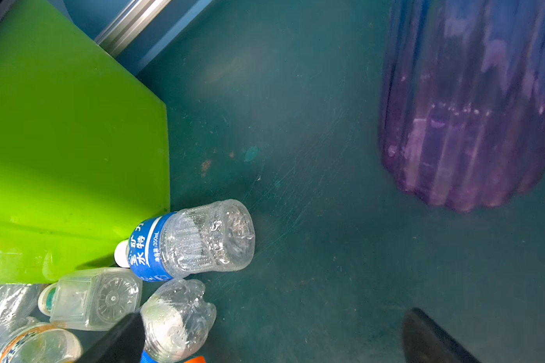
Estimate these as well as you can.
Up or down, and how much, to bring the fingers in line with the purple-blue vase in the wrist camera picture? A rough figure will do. 9 centimeters up
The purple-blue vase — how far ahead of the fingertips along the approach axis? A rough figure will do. 3 centimeters
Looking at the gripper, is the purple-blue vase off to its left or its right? right
